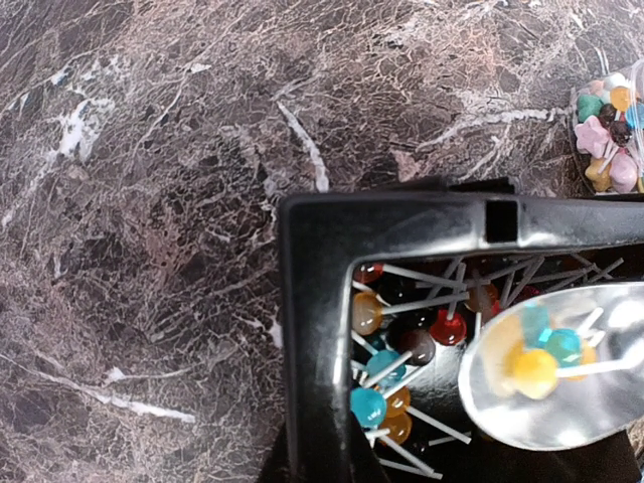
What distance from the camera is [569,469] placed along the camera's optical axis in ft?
0.320

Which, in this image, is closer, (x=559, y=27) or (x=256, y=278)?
(x=256, y=278)

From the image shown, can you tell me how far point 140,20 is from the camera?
0.128 meters

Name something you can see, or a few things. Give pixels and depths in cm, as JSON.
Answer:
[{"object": "metal scoop", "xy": [564, 382], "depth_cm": 8.2}]

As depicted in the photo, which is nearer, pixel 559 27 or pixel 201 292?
pixel 201 292

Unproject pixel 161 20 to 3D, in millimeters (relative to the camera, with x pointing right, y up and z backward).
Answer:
(-72, 106, -130)

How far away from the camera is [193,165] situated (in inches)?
5.31

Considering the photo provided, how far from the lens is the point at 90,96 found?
0.127 m

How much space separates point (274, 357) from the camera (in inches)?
5.54

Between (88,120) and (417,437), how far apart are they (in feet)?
0.658

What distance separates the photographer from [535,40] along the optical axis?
0.157 metres

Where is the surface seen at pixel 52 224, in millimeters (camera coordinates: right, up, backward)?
(-119, 8, -126)

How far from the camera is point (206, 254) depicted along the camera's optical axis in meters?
0.137

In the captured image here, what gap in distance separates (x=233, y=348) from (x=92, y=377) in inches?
2.86

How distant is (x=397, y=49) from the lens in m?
0.145

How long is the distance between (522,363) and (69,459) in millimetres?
213

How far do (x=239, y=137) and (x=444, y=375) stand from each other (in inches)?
5.21

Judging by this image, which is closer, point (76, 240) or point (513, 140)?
point (76, 240)
